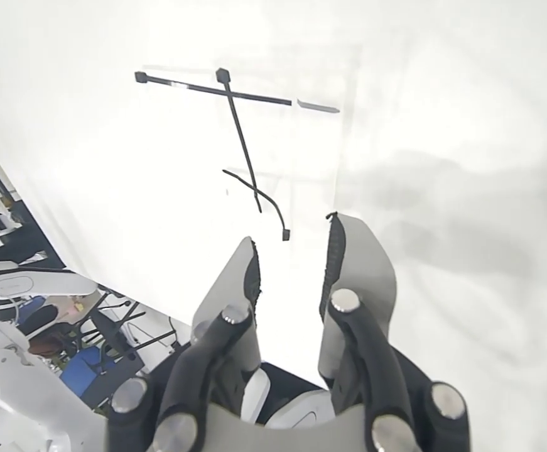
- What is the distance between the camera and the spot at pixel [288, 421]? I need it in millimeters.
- Roughly 535 mm.
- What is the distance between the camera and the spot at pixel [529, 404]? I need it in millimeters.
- Roughly 138 mm.
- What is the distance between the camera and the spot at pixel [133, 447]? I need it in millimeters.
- Roughly 61 mm.
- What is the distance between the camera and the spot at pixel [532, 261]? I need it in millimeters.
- Roughly 112 mm.
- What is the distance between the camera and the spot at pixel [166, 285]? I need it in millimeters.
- Roughly 386 mm.
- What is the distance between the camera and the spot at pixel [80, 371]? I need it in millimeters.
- Roughly 2535 mm.
